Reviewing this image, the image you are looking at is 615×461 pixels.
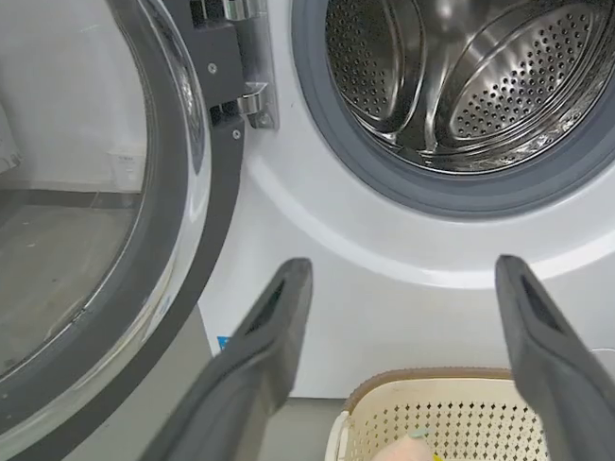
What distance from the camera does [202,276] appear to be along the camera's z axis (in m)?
0.43

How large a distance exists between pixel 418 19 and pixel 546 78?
0.22 meters

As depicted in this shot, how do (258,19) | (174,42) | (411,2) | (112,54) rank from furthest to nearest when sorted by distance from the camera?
(411,2)
(258,19)
(112,54)
(174,42)

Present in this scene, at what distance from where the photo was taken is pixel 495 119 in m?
0.73

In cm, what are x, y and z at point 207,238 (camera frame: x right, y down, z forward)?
(-8.2, 0.8, 41.2)

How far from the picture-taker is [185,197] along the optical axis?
0.974ft

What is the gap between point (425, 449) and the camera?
0.43 metres

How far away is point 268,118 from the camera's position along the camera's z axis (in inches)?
17.75

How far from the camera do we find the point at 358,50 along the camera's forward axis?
747 mm

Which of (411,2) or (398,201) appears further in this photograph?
(411,2)

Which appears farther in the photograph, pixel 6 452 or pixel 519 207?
pixel 519 207

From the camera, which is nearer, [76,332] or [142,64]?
[142,64]

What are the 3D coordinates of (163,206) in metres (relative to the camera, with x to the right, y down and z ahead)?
(-0.093, -0.015, 0.332)

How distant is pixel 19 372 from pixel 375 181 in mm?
317

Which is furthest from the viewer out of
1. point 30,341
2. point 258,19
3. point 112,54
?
point 258,19

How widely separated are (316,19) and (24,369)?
333 millimetres

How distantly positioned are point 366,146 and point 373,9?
0.37 meters

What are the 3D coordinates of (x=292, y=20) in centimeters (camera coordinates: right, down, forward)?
(-1.2, -17.8, 40.7)

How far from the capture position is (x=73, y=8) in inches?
10.39

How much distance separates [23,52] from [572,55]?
2.210 ft

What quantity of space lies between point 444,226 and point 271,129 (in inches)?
7.86

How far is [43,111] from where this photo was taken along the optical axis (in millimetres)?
294

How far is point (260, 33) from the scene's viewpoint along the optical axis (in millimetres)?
413
